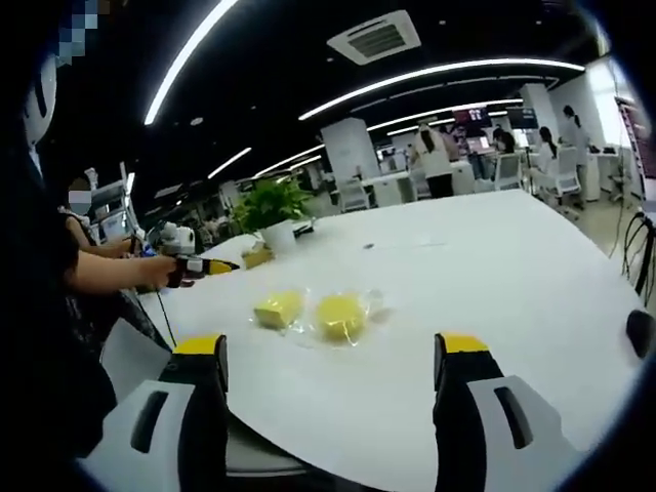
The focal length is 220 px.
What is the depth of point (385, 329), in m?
0.32
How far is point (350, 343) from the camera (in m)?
0.32
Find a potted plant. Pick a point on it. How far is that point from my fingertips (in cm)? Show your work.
Where the fingertips would meet: pixel (347, 330), depth ≈ 12.8 cm
Potted plant: pixel (272, 210), depth ≈ 88.3 cm
Forward = object depth - fingertip depth = 88.3 - 12.8 = 75.5 cm
Right of the fingertips ≈ -25.1 cm
Down from the fingertips ≈ -18.8 cm
Total distance = √(forward² + right² + down²) = √(75.5² + (-25.1)² + (-18.8)²) = 81.8 cm
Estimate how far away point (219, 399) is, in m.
0.06
